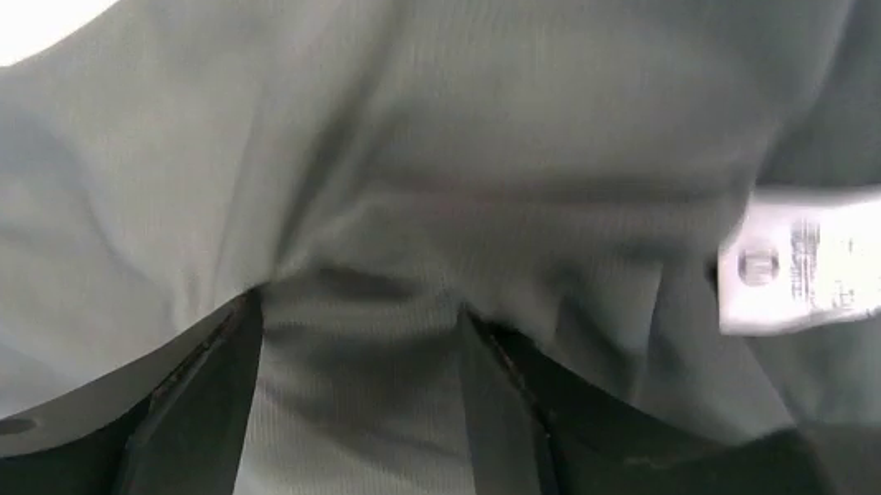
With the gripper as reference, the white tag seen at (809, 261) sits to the right.
